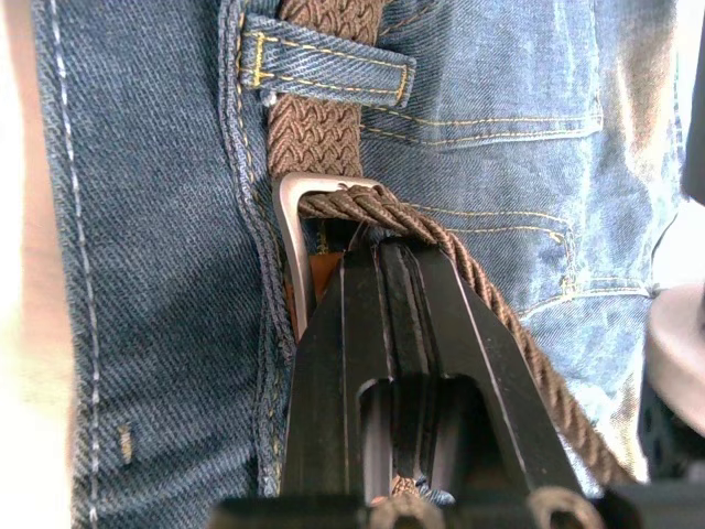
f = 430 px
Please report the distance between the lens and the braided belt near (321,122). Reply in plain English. Roughly 103 mm.
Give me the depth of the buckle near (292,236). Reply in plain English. The depth is 89 mm.
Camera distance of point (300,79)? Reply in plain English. It's about 100 mm away.
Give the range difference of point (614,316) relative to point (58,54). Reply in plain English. About 164 mm further away.
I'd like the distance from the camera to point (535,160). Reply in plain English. It's about 174 mm away.
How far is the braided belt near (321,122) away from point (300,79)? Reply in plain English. My estimate is 11 mm.
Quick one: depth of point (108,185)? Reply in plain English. About 80 mm from the camera.
